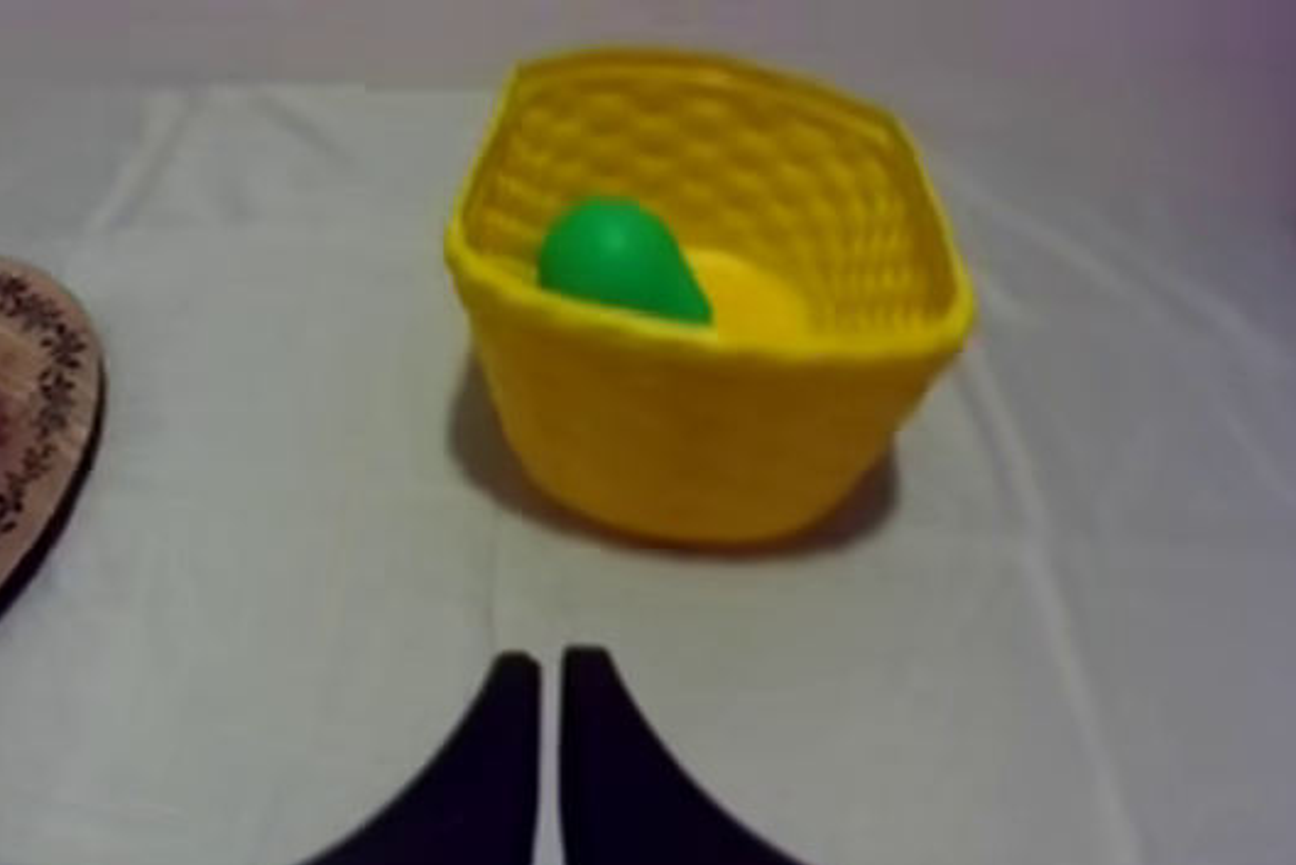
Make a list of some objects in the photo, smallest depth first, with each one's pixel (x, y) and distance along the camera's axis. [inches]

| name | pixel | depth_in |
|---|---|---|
| yellow basket | [638, 425] | 11.8 |
| green toy pear | [601, 251] | 15.0 |

